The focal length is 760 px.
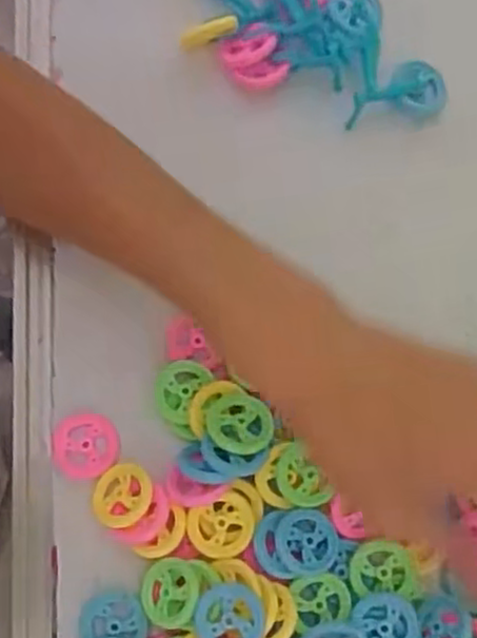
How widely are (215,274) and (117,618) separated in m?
0.160

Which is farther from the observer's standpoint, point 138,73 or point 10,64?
point 138,73

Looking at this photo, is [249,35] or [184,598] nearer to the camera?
[184,598]

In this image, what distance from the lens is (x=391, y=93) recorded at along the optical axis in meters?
0.389

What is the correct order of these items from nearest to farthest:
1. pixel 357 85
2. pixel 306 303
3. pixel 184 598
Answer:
pixel 306 303
pixel 184 598
pixel 357 85

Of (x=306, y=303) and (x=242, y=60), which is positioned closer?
(x=306, y=303)

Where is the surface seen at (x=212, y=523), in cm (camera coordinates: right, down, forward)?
(-1.2, 9.0, 32.8)

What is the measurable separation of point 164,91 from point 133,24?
39 millimetres

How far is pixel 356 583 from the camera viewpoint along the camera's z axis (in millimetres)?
331

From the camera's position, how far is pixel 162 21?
0.406 metres

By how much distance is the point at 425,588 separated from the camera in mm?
333

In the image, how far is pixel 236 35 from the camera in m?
0.392

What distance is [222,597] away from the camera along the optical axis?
1.023 ft

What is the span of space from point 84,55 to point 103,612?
0.280 m

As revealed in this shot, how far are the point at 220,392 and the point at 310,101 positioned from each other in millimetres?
158

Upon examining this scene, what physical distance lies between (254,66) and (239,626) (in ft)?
0.876

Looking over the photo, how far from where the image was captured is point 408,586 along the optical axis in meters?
0.332

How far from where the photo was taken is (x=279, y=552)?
326 millimetres

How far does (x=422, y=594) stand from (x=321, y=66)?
25.8 cm

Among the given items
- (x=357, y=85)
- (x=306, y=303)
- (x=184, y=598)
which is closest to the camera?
(x=306, y=303)

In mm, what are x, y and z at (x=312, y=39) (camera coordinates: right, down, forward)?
(36, -137, 390)

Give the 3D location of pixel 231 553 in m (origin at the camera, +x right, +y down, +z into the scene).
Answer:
(-0.003, 0.103, 0.325)

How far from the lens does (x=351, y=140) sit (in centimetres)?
40.0
